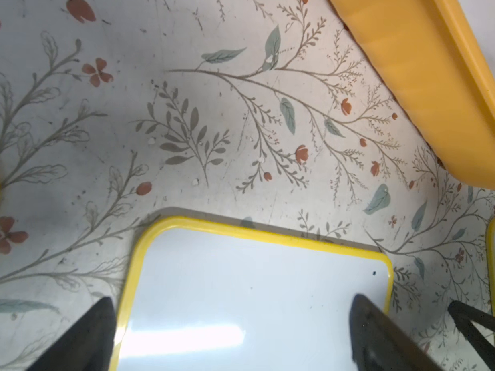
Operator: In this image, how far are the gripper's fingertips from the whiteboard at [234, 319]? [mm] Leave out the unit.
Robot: 79
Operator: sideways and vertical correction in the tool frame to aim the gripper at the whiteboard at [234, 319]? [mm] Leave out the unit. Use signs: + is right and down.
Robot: 3, 68
